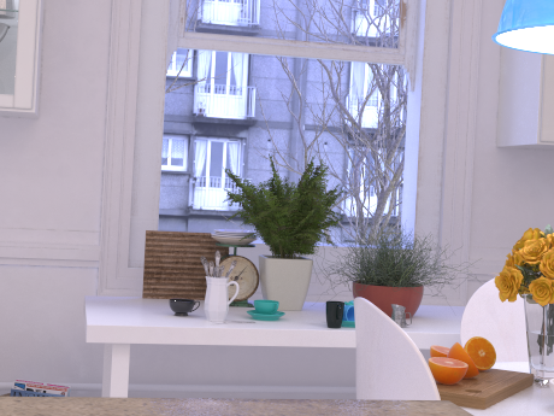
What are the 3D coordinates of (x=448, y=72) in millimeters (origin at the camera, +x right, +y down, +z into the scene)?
(689, -542, 4263)

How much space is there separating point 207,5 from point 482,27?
3.62 ft

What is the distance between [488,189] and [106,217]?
4.98 ft

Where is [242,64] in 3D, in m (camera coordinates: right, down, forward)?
(-0.24, -1.00, 7.46)

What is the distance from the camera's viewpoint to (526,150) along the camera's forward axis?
4.31 m

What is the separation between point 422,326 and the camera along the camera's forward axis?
3.34 metres

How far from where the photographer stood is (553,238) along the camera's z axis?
2336 millimetres

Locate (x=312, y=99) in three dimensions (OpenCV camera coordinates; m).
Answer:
(0.25, -0.77, 7.55)

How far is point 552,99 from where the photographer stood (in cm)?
390

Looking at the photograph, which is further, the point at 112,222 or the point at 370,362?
the point at 112,222

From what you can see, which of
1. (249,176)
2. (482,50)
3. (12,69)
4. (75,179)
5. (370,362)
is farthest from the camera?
(249,176)

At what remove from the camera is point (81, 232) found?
3.99 metres

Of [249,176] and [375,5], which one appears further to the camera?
[249,176]

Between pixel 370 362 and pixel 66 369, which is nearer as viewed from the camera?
pixel 370 362

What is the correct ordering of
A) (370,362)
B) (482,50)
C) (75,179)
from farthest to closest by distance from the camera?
1. (482,50)
2. (75,179)
3. (370,362)

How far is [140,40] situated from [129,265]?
0.85m

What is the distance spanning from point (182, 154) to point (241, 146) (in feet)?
1.37

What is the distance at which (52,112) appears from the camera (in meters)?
3.96

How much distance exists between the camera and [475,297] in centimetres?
304

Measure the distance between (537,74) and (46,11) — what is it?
1.83 metres

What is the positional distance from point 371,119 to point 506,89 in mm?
3441

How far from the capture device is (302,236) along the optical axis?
3.49m

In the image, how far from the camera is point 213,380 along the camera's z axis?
4101 millimetres
